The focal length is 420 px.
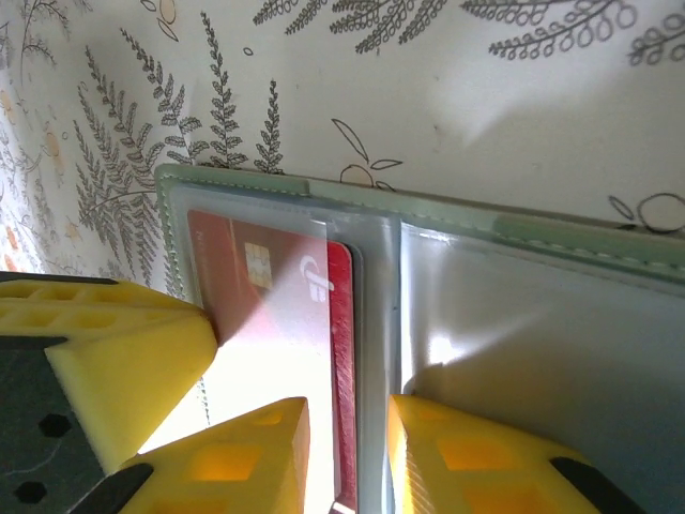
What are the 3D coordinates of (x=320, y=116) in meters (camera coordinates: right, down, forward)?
(-0.005, -0.029, 0.088)

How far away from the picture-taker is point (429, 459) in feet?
0.209

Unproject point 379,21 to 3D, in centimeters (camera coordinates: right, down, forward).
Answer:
(0.6, -4.1, 7.3)

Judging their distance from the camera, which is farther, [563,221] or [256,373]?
[256,373]

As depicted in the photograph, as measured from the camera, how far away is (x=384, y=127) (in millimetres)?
79

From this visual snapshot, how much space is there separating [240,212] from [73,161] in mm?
125

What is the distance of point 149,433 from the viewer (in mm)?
105

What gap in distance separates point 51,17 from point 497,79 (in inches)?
6.77

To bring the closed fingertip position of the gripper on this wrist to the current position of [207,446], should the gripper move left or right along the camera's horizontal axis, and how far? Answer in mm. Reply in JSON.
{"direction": "left", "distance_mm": 24}

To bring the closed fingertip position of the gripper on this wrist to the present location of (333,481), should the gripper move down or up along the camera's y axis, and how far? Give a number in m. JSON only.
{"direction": "down", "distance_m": 0.027}

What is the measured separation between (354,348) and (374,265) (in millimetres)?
22

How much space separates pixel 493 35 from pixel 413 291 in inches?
1.80

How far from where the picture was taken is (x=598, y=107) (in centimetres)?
5.6

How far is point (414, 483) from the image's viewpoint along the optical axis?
0.066m

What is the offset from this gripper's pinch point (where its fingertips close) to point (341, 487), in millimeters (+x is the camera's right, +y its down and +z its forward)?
(-2, 28, 22)

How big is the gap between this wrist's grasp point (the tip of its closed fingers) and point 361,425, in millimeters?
12

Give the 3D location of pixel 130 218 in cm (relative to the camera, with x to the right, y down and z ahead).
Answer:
(-8.5, -1.5, 16.4)

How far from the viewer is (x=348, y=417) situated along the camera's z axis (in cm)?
10.4

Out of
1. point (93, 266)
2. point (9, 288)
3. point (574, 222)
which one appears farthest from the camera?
point (93, 266)

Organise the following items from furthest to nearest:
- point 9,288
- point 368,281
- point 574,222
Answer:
point 9,288 > point 368,281 > point 574,222

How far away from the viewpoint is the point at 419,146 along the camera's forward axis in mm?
75

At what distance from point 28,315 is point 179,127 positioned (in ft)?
0.209

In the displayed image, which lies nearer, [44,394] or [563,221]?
[563,221]

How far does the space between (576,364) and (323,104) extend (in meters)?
0.067

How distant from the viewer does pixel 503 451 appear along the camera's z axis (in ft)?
0.220

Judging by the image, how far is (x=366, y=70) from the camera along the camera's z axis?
0.077 m
